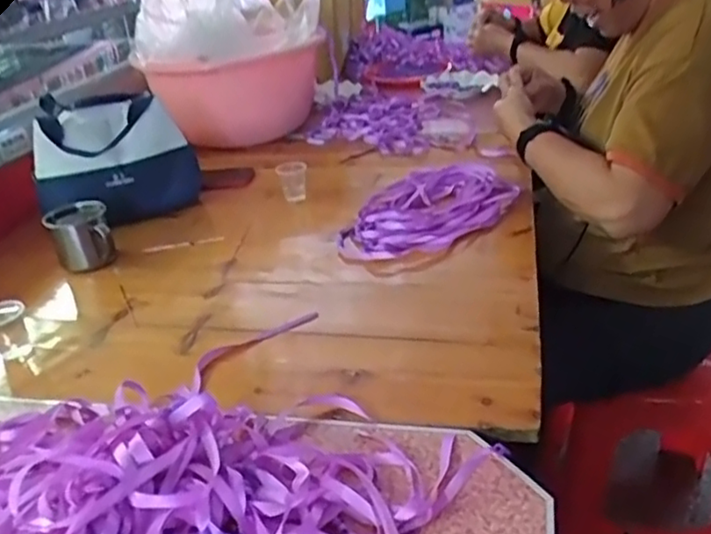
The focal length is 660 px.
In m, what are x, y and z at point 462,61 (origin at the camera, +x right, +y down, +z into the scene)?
(0.322, -0.620, 1.988)

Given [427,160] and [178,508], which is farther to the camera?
[427,160]

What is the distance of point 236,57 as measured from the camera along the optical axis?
1295 millimetres

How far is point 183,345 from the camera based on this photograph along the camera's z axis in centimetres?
75.2

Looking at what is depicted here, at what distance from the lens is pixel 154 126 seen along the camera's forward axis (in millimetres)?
1043

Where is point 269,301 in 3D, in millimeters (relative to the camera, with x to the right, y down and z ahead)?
(-106, 43, 808)

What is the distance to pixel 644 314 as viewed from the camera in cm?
103.7

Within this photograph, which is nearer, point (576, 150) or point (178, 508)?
point (178, 508)

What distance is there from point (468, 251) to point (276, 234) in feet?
1.313

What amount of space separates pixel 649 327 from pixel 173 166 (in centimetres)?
81.6

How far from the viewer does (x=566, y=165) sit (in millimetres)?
860

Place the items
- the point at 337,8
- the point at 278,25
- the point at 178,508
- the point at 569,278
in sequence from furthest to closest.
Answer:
the point at 337,8 > the point at 278,25 > the point at 569,278 > the point at 178,508

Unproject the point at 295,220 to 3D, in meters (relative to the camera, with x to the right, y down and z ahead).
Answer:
(-0.102, -0.078, 1.114)

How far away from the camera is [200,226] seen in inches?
43.31

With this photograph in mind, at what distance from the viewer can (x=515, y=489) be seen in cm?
51.5

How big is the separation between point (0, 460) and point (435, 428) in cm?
36.5

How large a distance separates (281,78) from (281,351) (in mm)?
830

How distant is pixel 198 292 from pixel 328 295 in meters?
0.178

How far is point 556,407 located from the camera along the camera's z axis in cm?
124.1

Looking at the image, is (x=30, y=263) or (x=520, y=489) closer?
(x=520, y=489)

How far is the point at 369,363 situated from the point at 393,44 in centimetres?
157.3

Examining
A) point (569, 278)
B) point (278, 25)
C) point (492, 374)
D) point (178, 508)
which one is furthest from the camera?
point (278, 25)

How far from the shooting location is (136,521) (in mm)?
453
